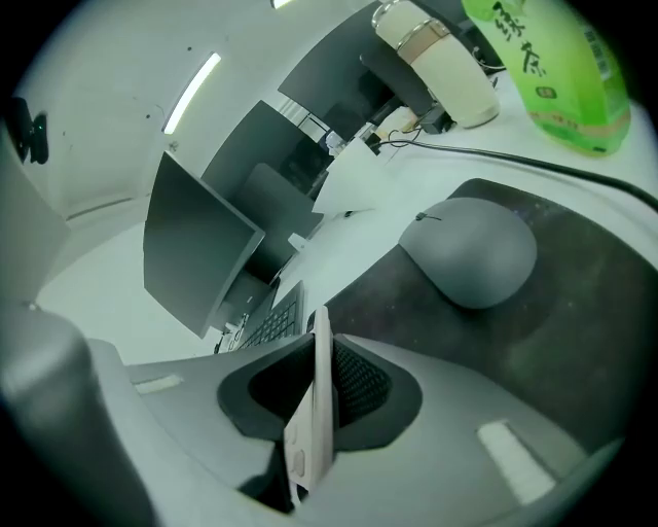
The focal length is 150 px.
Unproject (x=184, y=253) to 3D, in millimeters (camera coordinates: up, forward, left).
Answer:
(19, 295, 350)

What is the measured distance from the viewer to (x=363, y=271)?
0.563 feet

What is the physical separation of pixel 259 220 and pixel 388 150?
0.399 metres

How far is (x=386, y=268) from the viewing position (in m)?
0.141

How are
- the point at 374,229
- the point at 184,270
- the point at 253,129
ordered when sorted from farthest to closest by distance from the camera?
the point at 253,129, the point at 184,270, the point at 374,229

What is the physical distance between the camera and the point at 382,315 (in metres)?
0.114

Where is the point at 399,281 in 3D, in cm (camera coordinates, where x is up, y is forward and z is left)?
(-1.6, 12.0, -5.7)

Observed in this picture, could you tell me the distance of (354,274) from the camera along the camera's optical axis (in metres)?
0.182

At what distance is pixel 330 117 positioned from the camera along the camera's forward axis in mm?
437

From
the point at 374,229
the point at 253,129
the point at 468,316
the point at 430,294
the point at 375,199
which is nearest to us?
the point at 468,316

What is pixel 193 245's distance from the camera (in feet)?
0.936

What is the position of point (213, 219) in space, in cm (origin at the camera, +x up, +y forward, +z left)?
(8.3, 26.2, 23.0)

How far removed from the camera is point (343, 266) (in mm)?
214

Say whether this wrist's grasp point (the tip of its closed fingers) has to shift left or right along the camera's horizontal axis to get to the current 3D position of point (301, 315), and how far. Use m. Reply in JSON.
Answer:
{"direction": "left", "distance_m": 0.032}

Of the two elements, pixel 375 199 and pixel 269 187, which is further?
pixel 269 187

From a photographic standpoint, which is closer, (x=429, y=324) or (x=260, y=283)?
(x=429, y=324)

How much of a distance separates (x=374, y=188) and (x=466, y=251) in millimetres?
199

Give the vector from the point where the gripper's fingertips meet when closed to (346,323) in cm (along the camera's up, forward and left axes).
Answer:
(-0.6, 3.4, -2.4)

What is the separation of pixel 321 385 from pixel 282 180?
42.1cm

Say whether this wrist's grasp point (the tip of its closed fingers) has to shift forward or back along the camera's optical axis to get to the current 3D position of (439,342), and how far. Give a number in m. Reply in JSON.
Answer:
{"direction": "back", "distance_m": 0.036}

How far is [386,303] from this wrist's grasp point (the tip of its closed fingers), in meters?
0.058

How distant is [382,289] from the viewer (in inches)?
5.11

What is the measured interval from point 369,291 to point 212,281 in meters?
0.373

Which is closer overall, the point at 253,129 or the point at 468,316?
the point at 468,316

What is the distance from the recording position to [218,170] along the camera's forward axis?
0.435 metres

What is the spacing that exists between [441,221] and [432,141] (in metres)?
0.248
